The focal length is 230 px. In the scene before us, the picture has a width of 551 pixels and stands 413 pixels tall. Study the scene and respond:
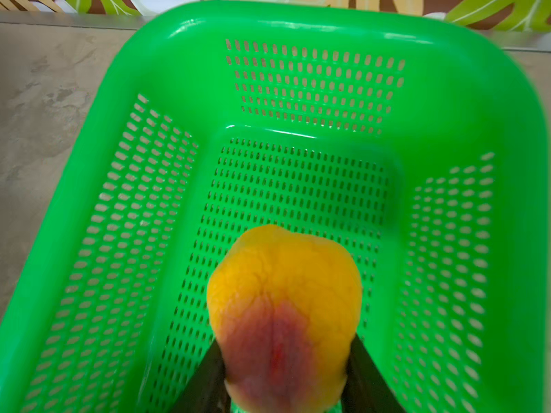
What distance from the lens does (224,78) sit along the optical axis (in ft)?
0.63

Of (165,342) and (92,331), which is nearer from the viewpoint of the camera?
(92,331)

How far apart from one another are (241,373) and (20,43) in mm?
497

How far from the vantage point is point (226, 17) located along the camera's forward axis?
0.518 feet

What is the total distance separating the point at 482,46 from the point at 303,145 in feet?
0.45

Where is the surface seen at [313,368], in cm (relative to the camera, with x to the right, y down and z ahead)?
(1.2, 4.6, 7.1)

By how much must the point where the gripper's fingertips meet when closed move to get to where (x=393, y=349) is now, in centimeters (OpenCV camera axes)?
(9.1, 5.6, 8.8)

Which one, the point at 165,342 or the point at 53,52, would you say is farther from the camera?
the point at 53,52

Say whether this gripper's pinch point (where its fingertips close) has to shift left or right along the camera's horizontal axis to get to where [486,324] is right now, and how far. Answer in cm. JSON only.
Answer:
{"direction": "right", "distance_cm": 10.9}

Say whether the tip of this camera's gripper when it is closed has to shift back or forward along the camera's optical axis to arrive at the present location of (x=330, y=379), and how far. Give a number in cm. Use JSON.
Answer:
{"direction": "back", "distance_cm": 2.2}

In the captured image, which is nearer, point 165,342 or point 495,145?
point 495,145

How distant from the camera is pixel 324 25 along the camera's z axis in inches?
5.73

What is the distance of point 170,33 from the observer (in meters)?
0.16

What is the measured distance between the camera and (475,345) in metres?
0.12

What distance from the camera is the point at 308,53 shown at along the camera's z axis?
160mm

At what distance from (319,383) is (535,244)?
0.392ft

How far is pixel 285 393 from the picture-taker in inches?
2.81

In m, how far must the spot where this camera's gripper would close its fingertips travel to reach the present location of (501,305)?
0.11

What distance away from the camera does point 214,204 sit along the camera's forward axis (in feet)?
0.76

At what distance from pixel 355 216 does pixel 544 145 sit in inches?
4.77

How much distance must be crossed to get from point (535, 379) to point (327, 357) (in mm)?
105

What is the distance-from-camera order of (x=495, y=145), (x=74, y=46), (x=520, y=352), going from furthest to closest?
1. (x=74, y=46)
2. (x=495, y=145)
3. (x=520, y=352)

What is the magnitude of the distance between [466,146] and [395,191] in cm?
6.8

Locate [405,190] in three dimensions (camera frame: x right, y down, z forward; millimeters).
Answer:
(116, -13, 202)

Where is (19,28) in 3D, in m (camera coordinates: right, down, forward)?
(-0.360, -0.234, 0.337)

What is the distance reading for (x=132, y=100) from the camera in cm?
16.7

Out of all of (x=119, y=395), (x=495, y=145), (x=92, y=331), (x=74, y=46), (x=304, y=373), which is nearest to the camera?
(x=304, y=373)
